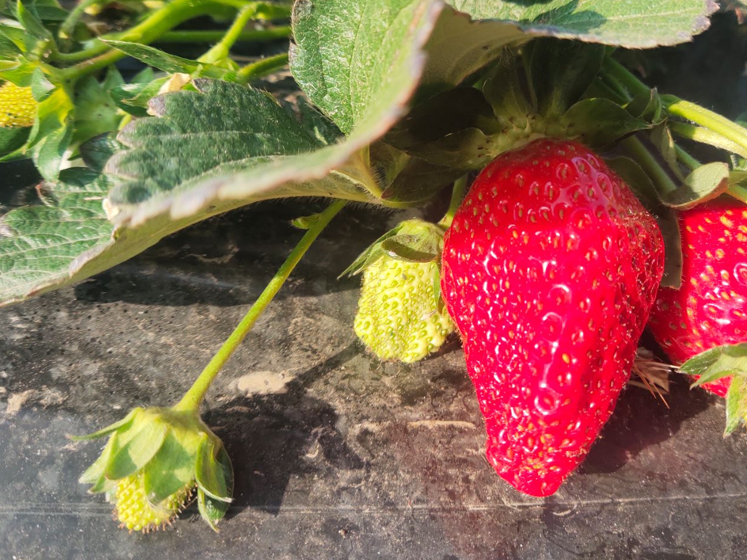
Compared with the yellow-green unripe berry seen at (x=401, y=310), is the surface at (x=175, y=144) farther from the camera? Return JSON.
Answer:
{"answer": false}
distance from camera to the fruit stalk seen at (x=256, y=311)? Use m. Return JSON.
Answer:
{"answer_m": 0.136}
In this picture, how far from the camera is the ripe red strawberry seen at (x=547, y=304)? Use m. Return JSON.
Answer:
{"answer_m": 0.120}
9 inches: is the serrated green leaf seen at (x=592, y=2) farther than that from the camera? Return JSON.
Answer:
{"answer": false}
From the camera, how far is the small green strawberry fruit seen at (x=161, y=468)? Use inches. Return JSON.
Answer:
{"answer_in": 4.7}
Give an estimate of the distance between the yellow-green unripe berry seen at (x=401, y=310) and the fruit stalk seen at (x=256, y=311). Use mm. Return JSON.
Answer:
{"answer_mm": 24}
